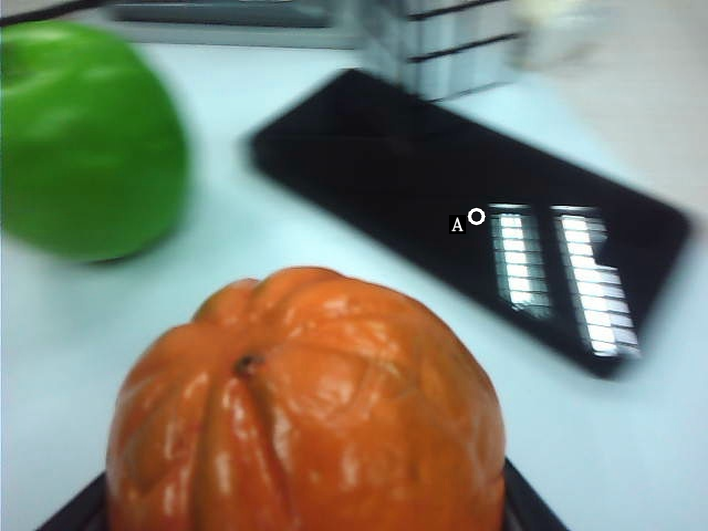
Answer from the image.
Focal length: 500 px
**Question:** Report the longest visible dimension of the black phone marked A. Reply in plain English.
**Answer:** I make the black phone marked A about 165 millimetres.

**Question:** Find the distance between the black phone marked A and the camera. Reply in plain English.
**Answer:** 185 millimetres from the camera.

